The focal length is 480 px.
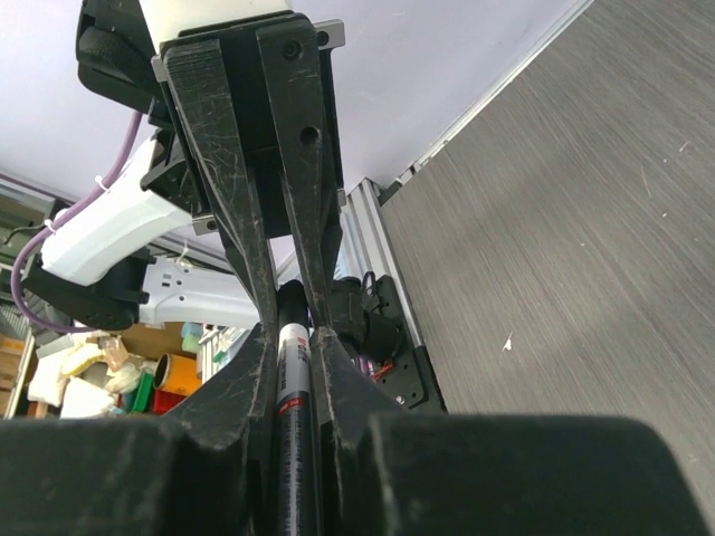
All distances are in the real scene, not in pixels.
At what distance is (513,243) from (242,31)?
460 millimetres

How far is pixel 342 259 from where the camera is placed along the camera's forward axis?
81.9 centimetres

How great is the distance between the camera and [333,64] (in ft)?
2.239

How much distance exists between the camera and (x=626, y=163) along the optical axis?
0.510m

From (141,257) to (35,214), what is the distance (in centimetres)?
38.7

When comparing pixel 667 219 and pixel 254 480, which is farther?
pixel 667 219

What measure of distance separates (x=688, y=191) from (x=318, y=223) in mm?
411

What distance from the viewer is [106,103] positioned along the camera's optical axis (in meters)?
0.633

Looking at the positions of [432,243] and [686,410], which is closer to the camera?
[686,410]

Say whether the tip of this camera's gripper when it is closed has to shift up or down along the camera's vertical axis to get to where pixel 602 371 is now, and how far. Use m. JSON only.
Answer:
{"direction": "down", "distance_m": 0.074}

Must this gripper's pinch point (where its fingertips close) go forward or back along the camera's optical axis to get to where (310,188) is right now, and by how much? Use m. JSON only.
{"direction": "forward", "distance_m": 0.040}

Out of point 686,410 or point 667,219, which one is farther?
point 667,219

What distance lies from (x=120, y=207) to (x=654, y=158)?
0.489m

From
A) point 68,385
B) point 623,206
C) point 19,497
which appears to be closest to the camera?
point 19,497

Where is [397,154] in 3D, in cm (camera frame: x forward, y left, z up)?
(82.5, -6.4, 19.0)

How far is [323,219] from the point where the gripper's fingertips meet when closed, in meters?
0.075

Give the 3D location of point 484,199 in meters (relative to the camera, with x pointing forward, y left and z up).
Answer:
(0.636, -0.159, 0.087)

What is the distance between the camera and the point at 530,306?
53.6cm

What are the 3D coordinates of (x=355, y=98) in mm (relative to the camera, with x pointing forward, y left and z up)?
(732, 4, 254)

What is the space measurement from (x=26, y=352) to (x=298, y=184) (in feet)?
14.293

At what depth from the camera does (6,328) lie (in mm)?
3639

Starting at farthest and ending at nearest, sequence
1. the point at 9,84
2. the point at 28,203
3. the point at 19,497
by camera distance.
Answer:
the point at 28,203 > the point at 9,84 > the point at 19,497

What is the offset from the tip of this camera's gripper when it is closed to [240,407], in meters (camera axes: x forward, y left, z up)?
(-0.067, 0.001, -0.004)

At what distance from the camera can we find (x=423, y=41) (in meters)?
0.684

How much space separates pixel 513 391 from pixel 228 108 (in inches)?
17.29

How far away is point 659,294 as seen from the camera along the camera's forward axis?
0.446 m

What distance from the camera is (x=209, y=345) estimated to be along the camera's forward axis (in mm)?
1108
